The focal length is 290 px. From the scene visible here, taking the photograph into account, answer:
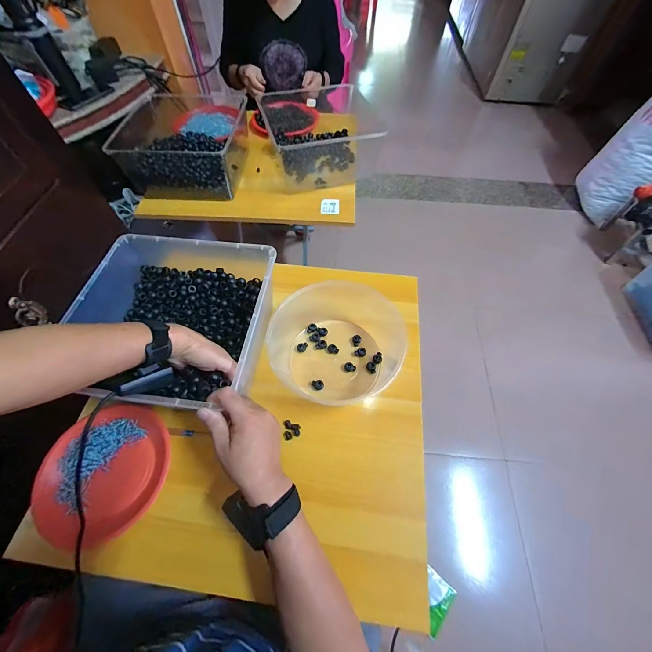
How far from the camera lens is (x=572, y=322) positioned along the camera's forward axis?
135.8cm

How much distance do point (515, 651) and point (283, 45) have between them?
6.315 feet

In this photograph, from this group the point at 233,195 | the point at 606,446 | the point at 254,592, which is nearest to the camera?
the point at 254,592

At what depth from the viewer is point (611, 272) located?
1.275 meters

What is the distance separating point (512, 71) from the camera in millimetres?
1792

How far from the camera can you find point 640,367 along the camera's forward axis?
116.1 centimetres

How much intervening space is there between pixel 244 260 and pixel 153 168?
47.3 cm

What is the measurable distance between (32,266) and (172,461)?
0.456 m

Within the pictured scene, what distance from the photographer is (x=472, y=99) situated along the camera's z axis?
2098 mm

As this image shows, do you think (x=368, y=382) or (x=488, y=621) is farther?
(x=488, y=621)

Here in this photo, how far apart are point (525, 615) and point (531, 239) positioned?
147.5 cm

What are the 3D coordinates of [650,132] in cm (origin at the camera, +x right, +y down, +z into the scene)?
(124.6, -74.2, 112.7)

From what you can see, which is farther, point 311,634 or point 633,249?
point 633,249

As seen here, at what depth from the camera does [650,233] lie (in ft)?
3.672

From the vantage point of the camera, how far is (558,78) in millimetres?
1827

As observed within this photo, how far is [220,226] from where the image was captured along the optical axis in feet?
3.481

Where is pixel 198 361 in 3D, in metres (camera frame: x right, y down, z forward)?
(-0.186, 0.051, 0.427)

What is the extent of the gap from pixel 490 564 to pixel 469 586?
11.1cm

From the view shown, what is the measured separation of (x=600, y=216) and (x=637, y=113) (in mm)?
394

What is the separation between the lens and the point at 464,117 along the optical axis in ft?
7.164

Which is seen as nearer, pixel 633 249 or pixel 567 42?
pixel 633 249

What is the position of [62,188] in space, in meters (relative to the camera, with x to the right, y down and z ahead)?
(-0.546, -0.284, 0.607)

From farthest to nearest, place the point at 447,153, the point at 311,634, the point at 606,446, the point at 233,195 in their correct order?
the point at 447,153 → the point at 606,446 → the point at 233,195 → the point at 311,634
